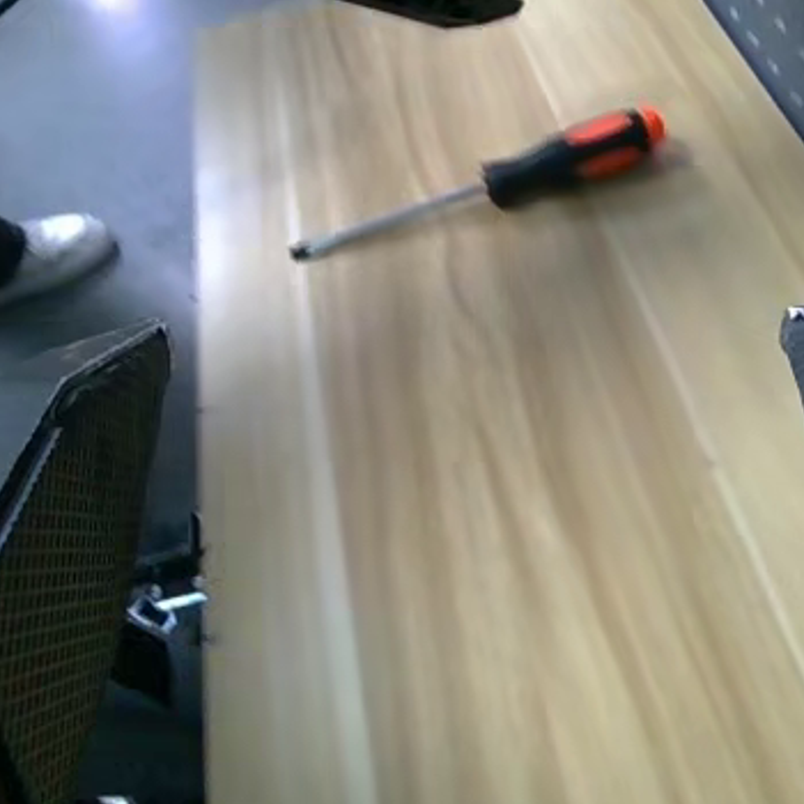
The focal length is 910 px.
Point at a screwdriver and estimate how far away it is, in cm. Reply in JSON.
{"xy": [600, 148], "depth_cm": 41.2}
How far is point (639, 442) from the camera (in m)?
0.333
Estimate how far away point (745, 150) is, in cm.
41.5
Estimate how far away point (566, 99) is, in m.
0.463
